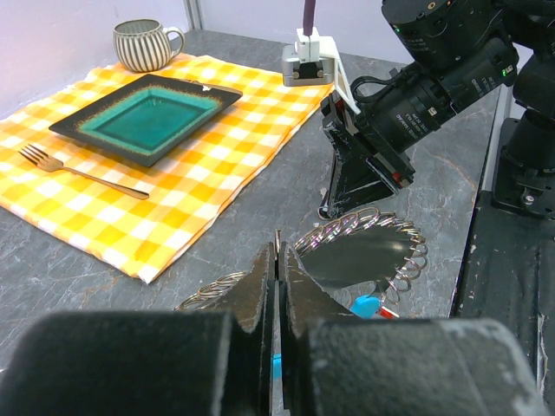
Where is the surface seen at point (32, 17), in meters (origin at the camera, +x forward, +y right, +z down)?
(0.568, -0.422, -0.323)

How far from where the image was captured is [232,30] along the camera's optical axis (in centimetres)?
84.7

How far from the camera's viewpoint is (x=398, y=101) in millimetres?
279

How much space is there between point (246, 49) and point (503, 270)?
2.125 feet

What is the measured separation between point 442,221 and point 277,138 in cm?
24.1

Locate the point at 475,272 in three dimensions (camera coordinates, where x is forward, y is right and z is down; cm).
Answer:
(32.7, 18.7, 6.2)

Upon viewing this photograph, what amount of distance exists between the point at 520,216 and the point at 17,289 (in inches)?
20.94

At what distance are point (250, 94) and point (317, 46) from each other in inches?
13.67

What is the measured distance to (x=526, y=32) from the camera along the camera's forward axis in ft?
0.819

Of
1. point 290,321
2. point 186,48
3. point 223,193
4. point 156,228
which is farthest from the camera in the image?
point 186,48

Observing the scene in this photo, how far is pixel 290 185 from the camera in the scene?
423 millimetres

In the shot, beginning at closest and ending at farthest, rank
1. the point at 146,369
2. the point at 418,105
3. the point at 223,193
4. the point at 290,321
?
the point at 146,369 < the point at 290,321 < the point at 418,105 < the point at 223,193

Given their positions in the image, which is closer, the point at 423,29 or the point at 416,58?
the point at 423,29

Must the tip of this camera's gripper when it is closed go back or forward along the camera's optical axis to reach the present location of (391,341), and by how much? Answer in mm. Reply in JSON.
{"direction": "back", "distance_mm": 117}

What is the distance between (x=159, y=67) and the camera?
0.657 metres

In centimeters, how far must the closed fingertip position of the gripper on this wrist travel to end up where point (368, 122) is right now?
17.9

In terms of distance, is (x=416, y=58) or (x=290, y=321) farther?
(x=416, y=58)

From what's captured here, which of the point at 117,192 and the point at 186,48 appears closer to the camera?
the point at 117,192

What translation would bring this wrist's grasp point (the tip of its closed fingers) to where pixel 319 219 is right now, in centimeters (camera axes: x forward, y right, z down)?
(23.3, 4.3, -0.7)

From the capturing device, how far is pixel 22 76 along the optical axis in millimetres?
580

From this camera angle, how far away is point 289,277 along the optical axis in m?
0.104

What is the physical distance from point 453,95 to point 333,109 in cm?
9.5

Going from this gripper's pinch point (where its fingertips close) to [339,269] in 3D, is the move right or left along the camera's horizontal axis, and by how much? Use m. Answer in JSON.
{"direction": "right", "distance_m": 0.033}

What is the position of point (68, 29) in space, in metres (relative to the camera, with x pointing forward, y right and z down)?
(0.622, -0.395, -0.332)

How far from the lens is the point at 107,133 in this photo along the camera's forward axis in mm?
494

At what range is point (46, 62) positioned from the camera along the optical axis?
60.6 centimetres
